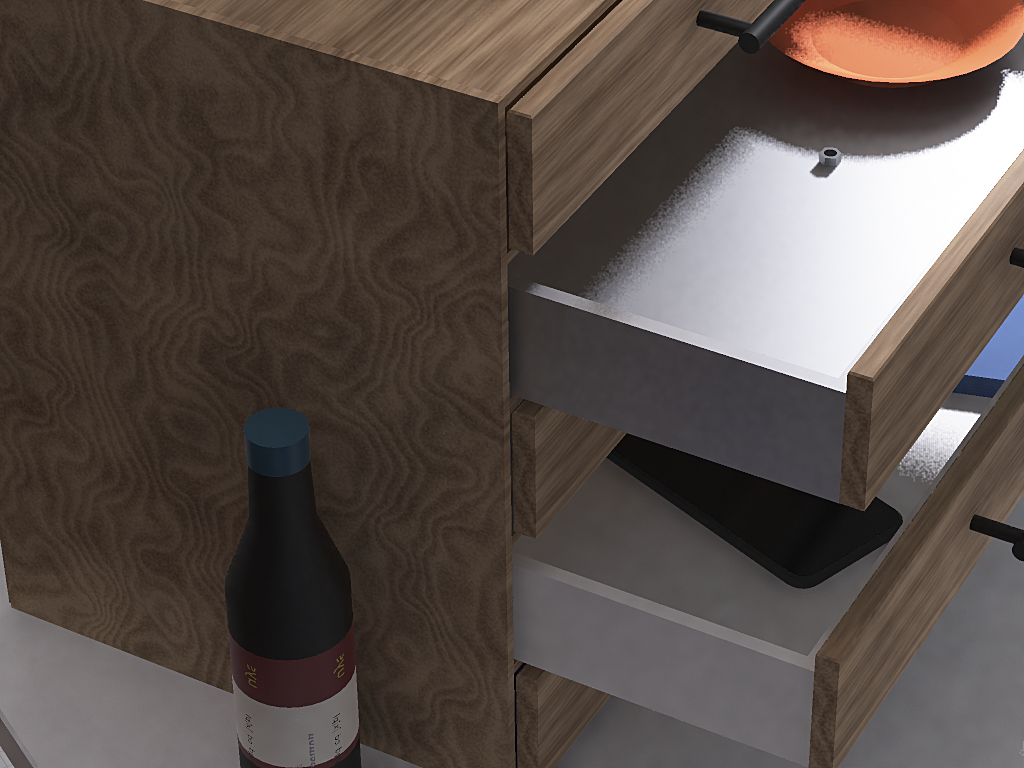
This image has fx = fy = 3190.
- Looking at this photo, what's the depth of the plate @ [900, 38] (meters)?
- 1.68 m
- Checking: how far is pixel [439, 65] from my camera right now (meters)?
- 1.37 m
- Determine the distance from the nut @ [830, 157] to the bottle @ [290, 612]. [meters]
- 0.35 m
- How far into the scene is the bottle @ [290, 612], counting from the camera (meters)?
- 1.49 m
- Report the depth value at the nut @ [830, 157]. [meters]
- 1.58 m
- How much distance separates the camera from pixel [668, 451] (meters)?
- 1.65 m
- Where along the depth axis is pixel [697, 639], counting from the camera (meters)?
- 1.47 m
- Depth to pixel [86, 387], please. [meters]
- 1.58 m
